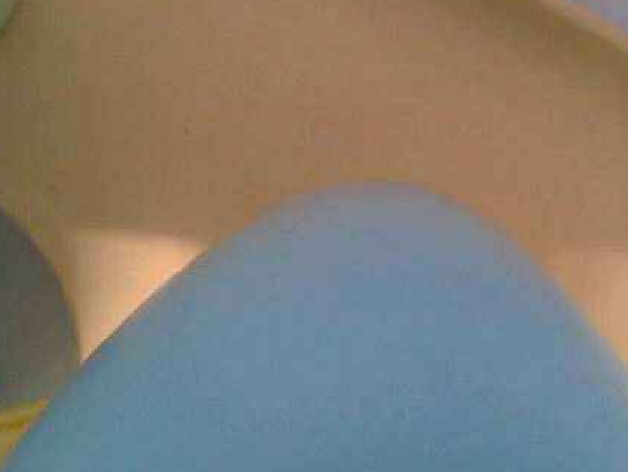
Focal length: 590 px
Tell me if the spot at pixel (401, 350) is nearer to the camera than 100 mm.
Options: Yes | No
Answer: Yes
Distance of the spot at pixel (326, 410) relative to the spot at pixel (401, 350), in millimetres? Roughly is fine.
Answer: 11 mm
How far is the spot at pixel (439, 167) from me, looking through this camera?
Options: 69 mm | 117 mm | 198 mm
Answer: 117 mm
